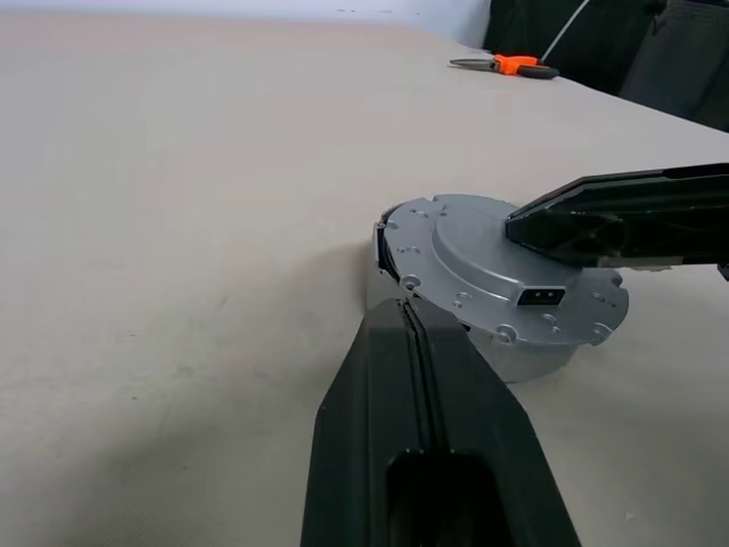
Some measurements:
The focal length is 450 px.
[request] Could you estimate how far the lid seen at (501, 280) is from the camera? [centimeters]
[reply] 14.7 cm
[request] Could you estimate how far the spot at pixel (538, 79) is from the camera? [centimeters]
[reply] 62.0 cm
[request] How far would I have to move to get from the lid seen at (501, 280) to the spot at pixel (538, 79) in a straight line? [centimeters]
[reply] 58.3 cm
